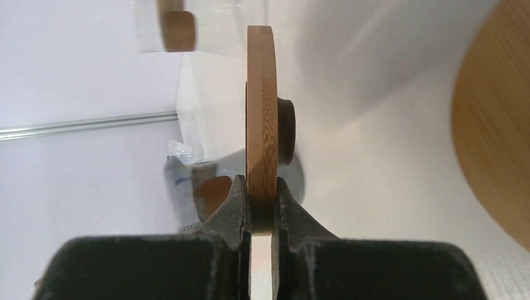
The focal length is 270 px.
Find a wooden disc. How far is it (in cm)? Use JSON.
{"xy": [262, 92], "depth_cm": 11.2}
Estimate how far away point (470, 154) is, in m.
0.11
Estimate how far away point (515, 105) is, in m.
0.10
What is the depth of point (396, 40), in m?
0.16
